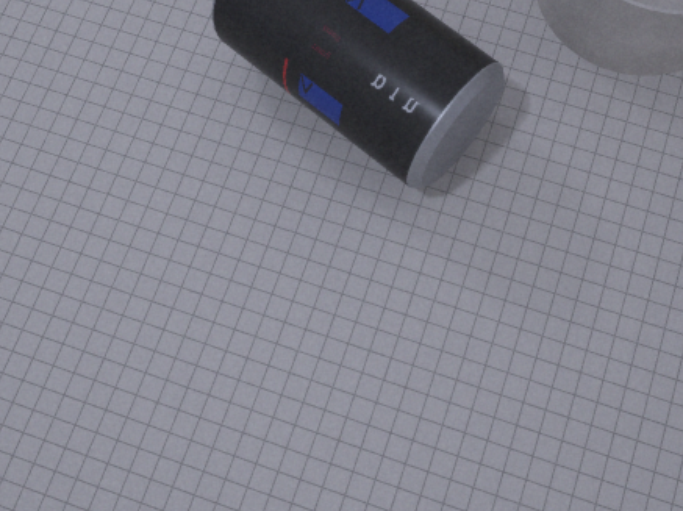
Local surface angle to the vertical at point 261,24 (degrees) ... 44 degrees
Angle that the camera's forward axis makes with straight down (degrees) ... 15 degrees
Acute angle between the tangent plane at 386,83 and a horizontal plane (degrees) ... 25 degrees
